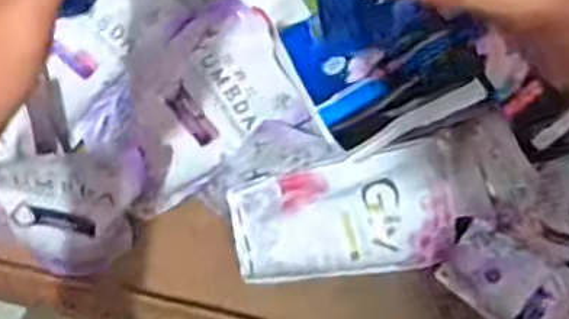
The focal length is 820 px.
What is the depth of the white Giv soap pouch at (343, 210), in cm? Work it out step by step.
Endpoints: (232, 241), (457, 202)
Real size ≈ 19.6 cm
Size in the image = √((457 − 232)² + (241 − 202)²) = 228 px
Distance = focal length × real size / size in the image = 820 × 19.6 / 228 = 70.5 cm
